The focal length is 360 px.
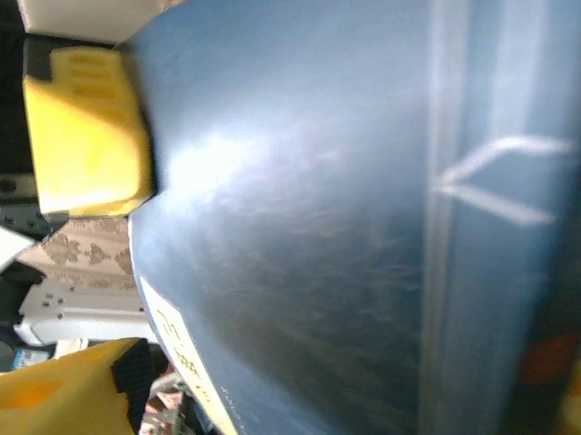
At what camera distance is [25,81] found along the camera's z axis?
0.087 metres

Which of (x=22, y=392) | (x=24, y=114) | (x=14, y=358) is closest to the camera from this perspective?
(x=22, y=392)

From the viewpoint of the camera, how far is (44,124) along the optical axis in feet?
0.285

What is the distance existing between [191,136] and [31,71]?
0.051 m

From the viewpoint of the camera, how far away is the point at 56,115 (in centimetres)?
8.6

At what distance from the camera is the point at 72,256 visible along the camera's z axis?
2.307 feet

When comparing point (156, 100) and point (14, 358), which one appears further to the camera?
point (14, 358)

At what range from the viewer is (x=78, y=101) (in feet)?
0.287

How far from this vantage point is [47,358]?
0.399m

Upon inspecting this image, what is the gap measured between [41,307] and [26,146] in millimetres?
333

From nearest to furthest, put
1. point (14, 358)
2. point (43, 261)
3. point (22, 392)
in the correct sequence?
point (22, 392) → point (14, 358) → point (43, 261)

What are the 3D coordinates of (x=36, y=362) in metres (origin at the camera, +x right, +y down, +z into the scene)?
(-0.288, 0.163, 0.394)

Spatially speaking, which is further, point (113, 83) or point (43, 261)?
point (43, 261)

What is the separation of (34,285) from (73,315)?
66 millimetres

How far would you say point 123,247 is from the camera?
2.343 ft

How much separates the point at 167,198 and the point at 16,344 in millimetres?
410

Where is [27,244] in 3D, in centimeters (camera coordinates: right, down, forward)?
(-19.3, 2.0, 25.5)

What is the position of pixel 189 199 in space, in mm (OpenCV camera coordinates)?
(-25, -4, 87)

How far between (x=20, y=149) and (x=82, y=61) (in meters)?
0.057

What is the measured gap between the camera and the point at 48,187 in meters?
0.091

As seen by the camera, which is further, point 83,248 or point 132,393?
point 83,248

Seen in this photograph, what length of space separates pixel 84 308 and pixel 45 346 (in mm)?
55

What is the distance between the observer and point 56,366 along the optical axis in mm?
71
